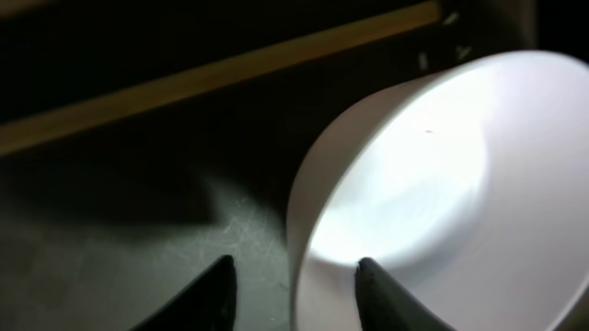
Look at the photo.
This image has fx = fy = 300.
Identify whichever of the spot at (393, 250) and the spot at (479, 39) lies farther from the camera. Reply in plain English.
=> The farther one is the spot at (393, 250).
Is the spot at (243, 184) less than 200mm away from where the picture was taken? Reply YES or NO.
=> YES
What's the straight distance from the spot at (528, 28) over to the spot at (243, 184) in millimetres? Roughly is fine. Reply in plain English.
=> approx 123mm
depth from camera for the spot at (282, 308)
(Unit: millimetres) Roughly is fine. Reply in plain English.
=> Somewhere near 134mm.
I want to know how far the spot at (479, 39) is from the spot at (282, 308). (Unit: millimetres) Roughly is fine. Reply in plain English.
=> That's roughly 140mm.
